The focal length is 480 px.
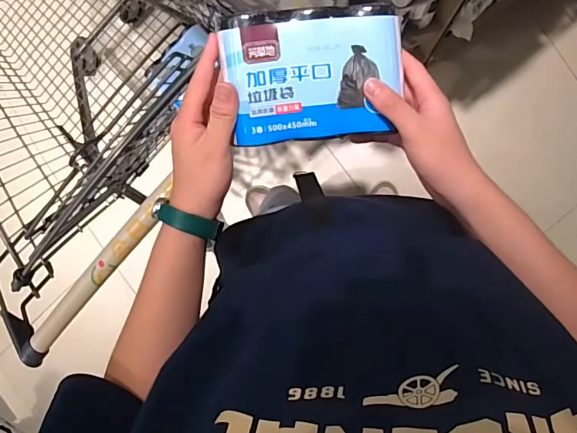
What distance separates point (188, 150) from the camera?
15.59 inches

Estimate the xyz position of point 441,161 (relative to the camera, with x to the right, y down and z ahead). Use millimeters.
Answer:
(128, -47, 383)

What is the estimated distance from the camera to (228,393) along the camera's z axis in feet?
0.906

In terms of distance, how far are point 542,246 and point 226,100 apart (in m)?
0.290

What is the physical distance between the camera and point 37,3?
3.109 feet

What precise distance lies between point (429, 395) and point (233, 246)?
1.132 feet

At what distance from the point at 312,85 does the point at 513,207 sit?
0.650ft

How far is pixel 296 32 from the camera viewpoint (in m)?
0.373

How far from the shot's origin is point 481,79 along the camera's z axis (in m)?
1.261

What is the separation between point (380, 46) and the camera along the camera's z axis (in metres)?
0.389

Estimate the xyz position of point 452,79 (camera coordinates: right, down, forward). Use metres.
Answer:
(0.466, -0.394, 1.260)

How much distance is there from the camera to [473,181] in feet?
1.227

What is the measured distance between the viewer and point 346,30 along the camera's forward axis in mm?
379

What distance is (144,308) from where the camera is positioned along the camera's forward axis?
1.303 ft

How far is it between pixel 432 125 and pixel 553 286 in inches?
6.56

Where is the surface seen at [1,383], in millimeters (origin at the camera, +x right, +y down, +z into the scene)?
(-1140, 647, 1549)
